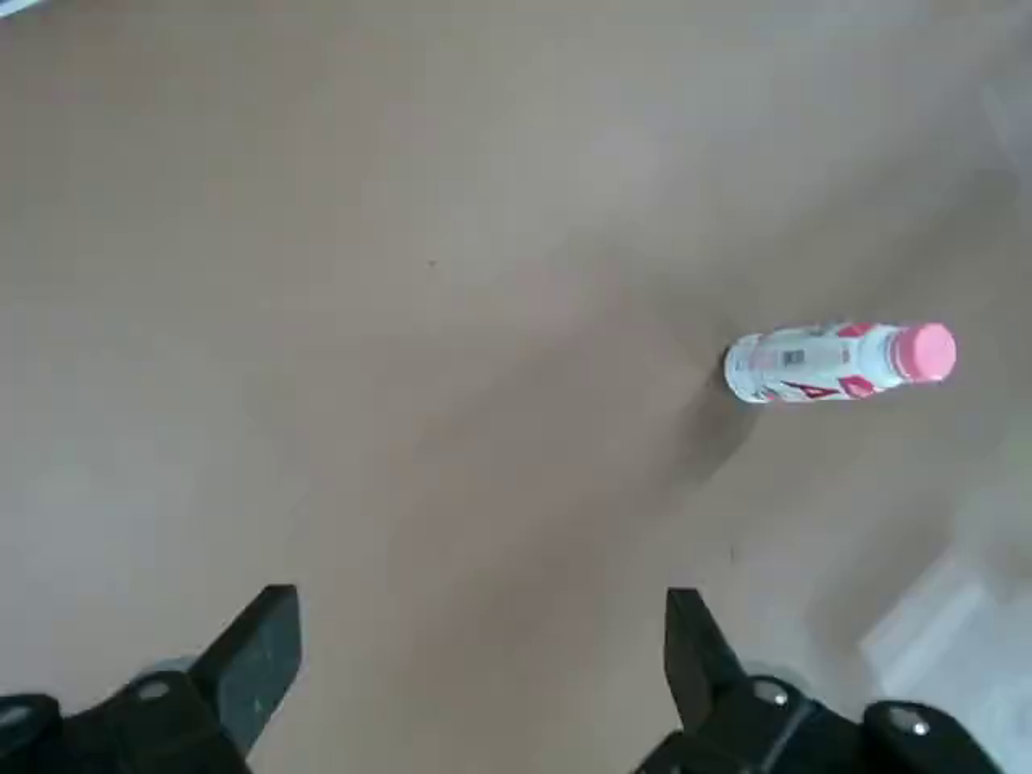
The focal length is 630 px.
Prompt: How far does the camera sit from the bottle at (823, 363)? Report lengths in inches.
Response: 19.4 in, roughly.

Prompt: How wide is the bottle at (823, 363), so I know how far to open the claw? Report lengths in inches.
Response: Around 2.4 in across.

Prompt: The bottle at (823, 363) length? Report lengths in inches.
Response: I'd say 7.8 in.

